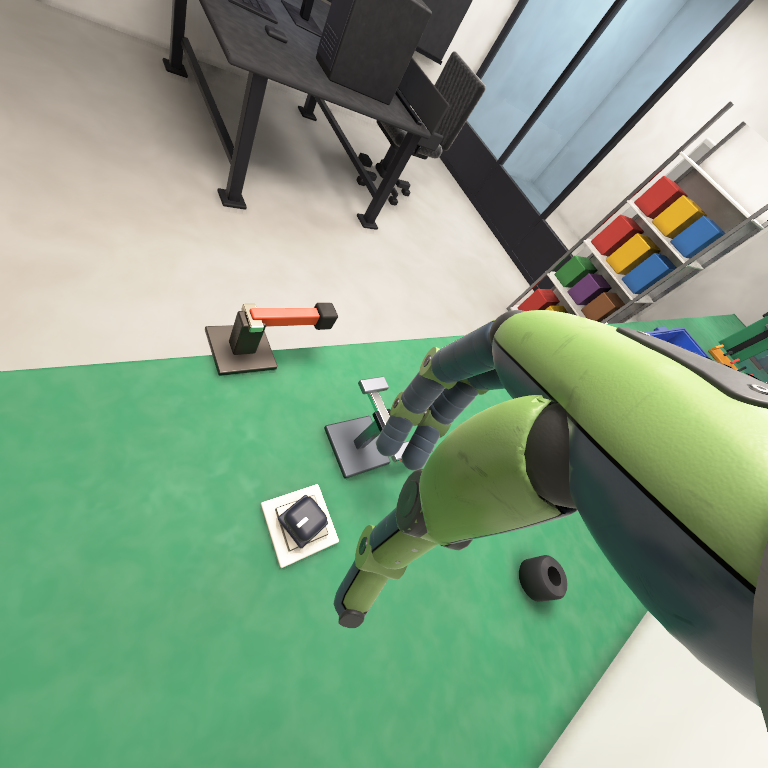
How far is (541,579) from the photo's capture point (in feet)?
2.381

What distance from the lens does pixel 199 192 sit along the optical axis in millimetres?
2144

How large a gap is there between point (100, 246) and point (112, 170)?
566mm

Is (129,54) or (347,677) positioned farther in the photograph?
(129,54)

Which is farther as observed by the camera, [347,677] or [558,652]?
[558,652]

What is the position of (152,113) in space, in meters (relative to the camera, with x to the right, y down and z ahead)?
(-1.429, -1.670, 2.305)

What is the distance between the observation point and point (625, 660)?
0.761 meters

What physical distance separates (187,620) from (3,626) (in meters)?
0.183

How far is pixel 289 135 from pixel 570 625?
11.499 ft

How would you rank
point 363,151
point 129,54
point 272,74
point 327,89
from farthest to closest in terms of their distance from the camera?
point 363,151 > point 129,54 > point 327,89 > point 272,74

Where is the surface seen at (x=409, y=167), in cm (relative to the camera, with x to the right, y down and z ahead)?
(26.0, -220.7, 380.8)

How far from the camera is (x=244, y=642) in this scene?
1.648 feet

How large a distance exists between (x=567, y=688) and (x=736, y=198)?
9.772ft

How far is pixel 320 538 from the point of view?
2.012 feet

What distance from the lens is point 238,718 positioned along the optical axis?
1.512 feet

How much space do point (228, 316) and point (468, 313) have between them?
178.4 cm

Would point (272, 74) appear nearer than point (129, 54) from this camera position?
Yes

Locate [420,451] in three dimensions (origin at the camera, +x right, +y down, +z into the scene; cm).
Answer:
(2.0, 3.7, 20.3)

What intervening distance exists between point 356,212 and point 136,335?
191.0 centimetres

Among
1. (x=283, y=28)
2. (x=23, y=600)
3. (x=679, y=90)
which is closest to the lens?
(x=23, y=600)

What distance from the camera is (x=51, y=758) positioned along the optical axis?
0.379 meters

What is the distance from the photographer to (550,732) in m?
0.638

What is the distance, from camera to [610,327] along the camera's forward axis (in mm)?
92
